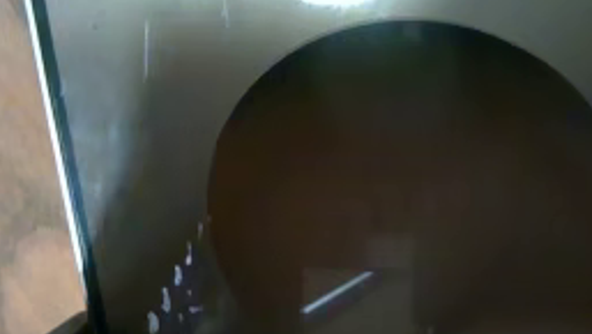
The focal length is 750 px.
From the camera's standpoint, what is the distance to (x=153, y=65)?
0.082 metres

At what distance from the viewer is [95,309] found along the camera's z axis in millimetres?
96

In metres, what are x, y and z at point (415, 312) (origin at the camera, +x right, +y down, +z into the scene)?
(0.014, 0.017, 0.089)

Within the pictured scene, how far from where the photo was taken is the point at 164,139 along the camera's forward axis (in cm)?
8.5

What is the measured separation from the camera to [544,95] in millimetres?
77

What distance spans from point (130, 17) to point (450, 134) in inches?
1.40

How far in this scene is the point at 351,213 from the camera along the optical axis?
3.36 inches

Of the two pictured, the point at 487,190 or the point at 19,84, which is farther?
the point at 19,84

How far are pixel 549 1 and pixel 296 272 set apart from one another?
0.138ft

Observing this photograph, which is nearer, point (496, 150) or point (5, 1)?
point (496, 150)

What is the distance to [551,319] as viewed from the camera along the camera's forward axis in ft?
0.281

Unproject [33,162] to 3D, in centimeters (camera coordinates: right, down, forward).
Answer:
(-7.8, -0.2, 24.8)

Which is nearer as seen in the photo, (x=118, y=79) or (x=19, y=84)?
(x=118, y=79)

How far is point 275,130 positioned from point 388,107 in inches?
0.49

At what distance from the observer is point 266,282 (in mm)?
90

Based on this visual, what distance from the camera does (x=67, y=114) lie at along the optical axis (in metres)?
0.087

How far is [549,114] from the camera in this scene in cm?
7.8

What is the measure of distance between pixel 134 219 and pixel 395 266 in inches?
1.17

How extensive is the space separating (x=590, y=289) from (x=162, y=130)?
0.051 m

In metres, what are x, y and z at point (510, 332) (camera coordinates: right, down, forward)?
(0.025, 0.020, 0.087)

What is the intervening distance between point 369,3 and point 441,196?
2.3cm
